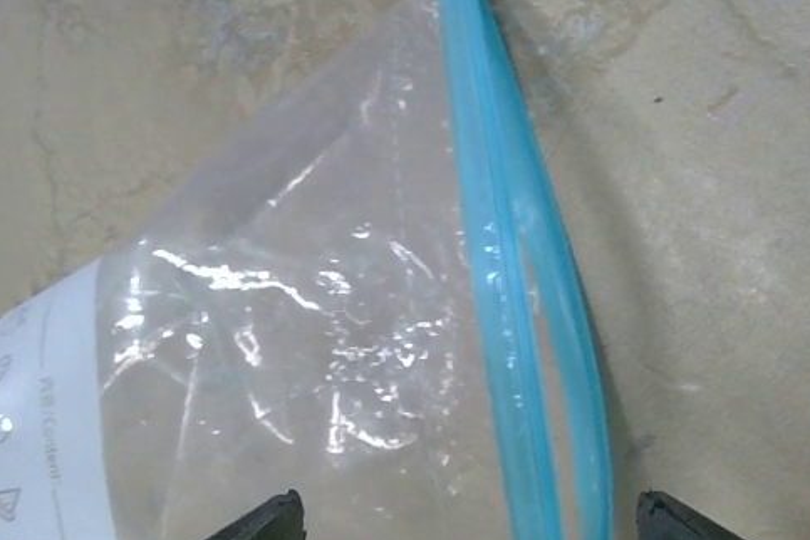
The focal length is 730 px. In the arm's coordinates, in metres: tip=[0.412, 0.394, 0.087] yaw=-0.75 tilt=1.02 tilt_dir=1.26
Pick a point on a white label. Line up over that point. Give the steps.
White label: pixel (19, 413)
Where the gripper would land: (596, 464)
Error right in the image: about -0.109 m
Error up in the image: about 0.014 m
Image right, in the arm's axes = (cos(yaw), sin(yaw)) = (cos(-0.75), sin(-0.75)) = (0.732, -0.682)
Image up, in the arm's axes = (-sin(yaw), cos(yaw)) = (0.682, 0.732)
Move = error right * image right + error up * image up = -0.109 * (0.732, -0.682) + 0.014 * (0.682, 0.732) = (-0.070, 0.085) m
New position = tip + move = (0.412, 0.394) + (-0.070, 0.085) = (0.342, 0.479) m
Distance to move = sqrt((-0.070)^2 + 0.085^2) = 0.110 m
Lined up before moving (within 0.02 m)? 0.110 >= 0.02, so no
